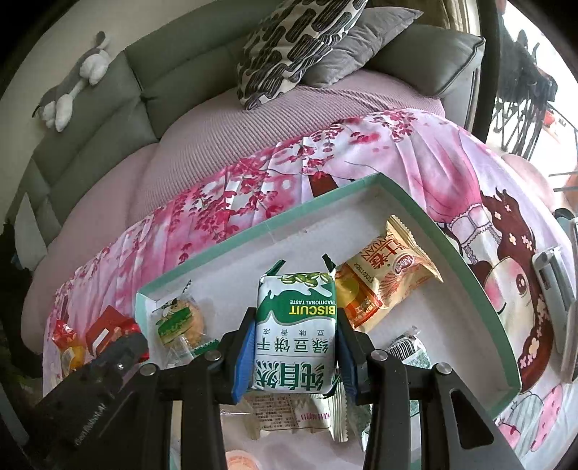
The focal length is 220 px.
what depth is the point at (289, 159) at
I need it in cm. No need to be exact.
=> 28 cm.
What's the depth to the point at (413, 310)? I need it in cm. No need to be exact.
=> 15 cm.
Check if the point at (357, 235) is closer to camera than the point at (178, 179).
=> Yes.
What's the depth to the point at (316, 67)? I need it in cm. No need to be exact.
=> 34 cm.
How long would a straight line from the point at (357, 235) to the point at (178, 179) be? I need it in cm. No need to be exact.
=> 33 cm.
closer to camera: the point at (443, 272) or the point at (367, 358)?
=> The point at (367, 358).
